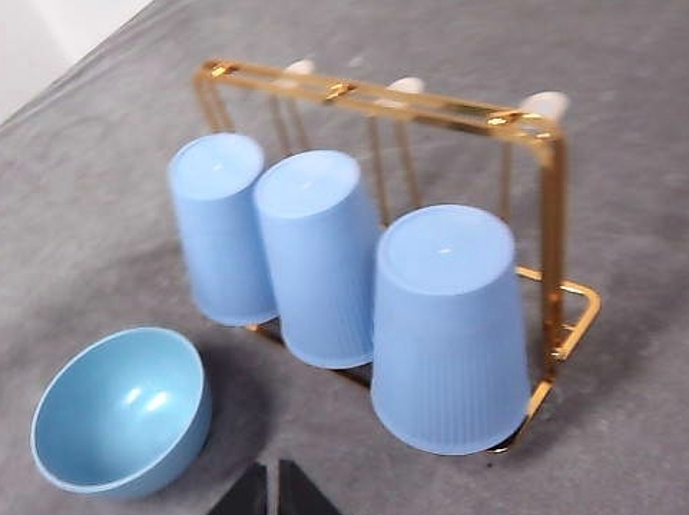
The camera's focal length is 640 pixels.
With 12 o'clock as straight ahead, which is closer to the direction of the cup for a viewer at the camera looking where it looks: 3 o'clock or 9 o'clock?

3 o'clock.

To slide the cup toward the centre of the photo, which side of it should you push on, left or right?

Right.

